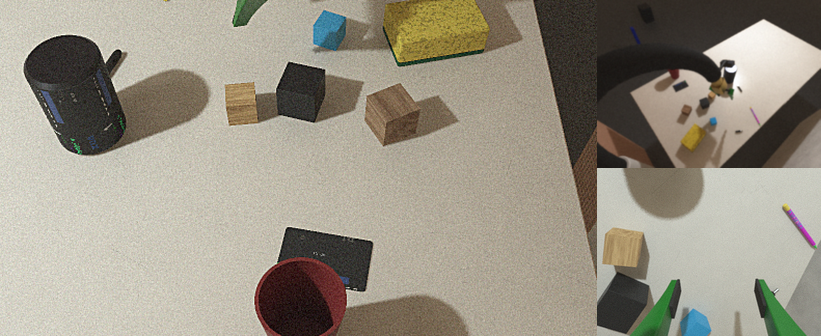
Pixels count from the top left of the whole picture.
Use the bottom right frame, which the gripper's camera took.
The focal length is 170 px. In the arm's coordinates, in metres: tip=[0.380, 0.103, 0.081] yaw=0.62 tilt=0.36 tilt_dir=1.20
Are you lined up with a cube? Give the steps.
Cube: at (622, 247)
Where the gripper would land: (697, 250)
Error right in the picture ≈ -0.083 m
Error up in the picture ≈ 0.023 m
Picture right, in the arm's axes = (cos(yaw), sin(yaw)) = (cos(0.62), sin(0.62)) = (0.814, 0.581)
Picture up, in the arm's axes = (-sin(yaw), cos(yaw)) = (-0.581, 0.814)
Move = error right * picture right + error up * picture up = -0.083 * (0.814, 0.581) + 0.023 * (-0.581, 0.814) = (-0.081, -0.030) m
New position = tip + move = (0.380, 0.103) + (-0.081, -0.030) = (0.299, 0.073) m
Distance to move = sqrt((-0.081)^2 + (-0.030)^2) = 0.086 m
Lined up (within 0.02 m)? 0.086 >= 0.02, so no
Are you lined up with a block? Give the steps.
Block: at (621, 303)
Where the gripper would land: (697, 250)
Error right in the picture ≈ -0.091 m
Error up in the picture ≈ -0.035 m
Picture right, in the arm's axes = (cos(yaw), sin(yaw)) = (cos(0.62), sin(0.62)) = (0.814, 0.581)
Picture up, in the arm's axes = (-sin(yaw), cos(yaw)) = (-0.581, 0.814)
Move = error right * picture right + error up * picture up = -0.091 * (0.814, 0.581) + (-0.035) * (-0.581, 0.814) = (-0.054, -0.081) m
New position = tip + move = (0.380, 0.103) + (-0.054, -0.081) = (0.326, 0.022) m
Distance to move = sqrt((-0.054)^2 + (-0.081)^2) = 0.097 m
Lined up (within 0.02 m)? 0.097 >= 0.02, so no
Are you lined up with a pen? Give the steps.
Pen: at (799, 225)
Where the gripper would land: (697, 250)
Error right in the picture ≈ 0.163 m
Error up in the picture ≈ 0.026 m
Picture right, in the arm's axes = (cos(yaw), sin(yaw)) = (cos(0.62), sin(0.62)) = (0.814, 0.581)
Picture up, in the arm's axes = (-sin(yaw), cos(yaw)) = (-0.581, 0.814)
Move = error right * picture right + error up * picture up = 0.163 * (0.814, 0.581) + 0.026 * (-0.581, 0.814) = (0.118, 0.116) m
New position = tip + move = (0.380, 0.103) + (0.118, 0.116) = (0.498, 0.219) m
Distance to move = sqrt(0.118^2 + 0.116^2) = 0.165 m
Lined up (within 0.02 m)? 0.165 >= 0.02, so no
